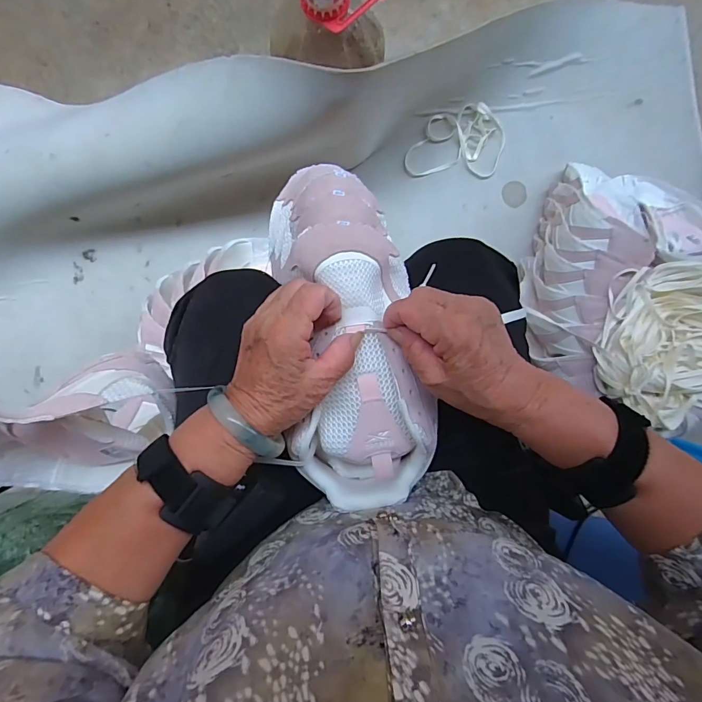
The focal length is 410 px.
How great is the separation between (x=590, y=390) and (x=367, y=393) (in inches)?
18.67

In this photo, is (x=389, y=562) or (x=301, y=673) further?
(x=389, y=562)

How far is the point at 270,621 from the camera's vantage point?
8.50 inches

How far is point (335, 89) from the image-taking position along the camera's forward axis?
54.2 cm

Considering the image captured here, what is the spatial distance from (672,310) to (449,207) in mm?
405

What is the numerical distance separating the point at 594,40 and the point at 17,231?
1127mm

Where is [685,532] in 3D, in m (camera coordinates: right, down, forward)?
(0.206, 0.111, 0.258)

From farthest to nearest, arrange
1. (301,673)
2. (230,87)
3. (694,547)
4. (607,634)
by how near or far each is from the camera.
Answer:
(230,87)
(694,547)
(607,634)
(301,673)

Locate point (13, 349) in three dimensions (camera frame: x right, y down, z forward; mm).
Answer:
(-647, -4, 794)

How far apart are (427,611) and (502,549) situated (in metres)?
0.065

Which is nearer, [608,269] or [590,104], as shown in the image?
[608,269]

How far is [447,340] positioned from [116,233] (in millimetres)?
760

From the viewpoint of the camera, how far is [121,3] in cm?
80.0

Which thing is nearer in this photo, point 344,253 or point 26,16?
point 344,253

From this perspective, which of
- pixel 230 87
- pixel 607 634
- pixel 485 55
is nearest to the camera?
pixel 607 634

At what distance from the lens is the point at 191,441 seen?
0.899 feet

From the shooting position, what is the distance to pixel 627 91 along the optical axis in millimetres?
788

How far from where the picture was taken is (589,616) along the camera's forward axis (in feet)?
0.729

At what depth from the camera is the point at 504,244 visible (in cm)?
78.0

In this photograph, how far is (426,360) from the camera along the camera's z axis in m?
0.286

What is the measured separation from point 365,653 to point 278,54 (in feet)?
2.134

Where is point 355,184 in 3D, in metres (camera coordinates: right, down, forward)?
(0.004, -0.150, 0.368)

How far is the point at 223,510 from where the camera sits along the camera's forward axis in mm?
294
